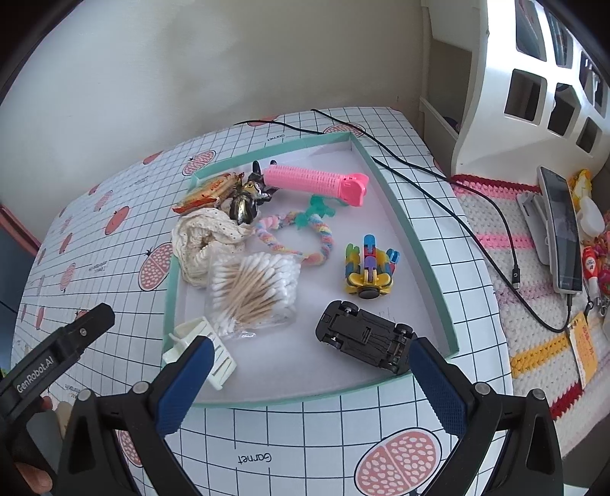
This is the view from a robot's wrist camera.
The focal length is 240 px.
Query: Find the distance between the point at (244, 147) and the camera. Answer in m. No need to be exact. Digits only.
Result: 0.35
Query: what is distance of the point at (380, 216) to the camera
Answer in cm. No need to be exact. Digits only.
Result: 23
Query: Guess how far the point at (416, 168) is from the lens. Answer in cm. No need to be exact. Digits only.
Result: 27
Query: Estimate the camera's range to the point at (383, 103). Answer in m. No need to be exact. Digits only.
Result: 0.43
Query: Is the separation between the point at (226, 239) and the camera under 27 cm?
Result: Yes
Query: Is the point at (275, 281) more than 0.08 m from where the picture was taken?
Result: Yes
